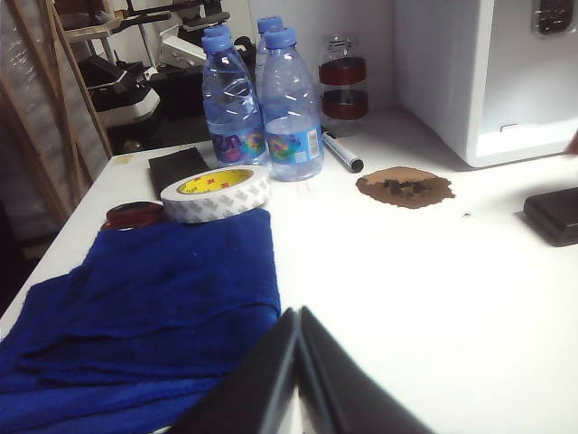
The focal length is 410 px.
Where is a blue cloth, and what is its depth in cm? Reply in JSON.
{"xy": [117, 343], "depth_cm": 27.9}
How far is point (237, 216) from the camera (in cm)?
40.0
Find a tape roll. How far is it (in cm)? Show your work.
Position in the image: (221, 193)
Opposite edges: (164, 205), (269, 183)
Size in the image = sqrt((269 - 164)^2 + (205 - 183)^2) = 107 px
Actual size: about 11.0 cm
Depth = focal length * actual size / size in the image = 410 * 11.0 / 107 = 42.1 cm
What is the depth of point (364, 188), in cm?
45.9
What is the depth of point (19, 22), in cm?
145.6
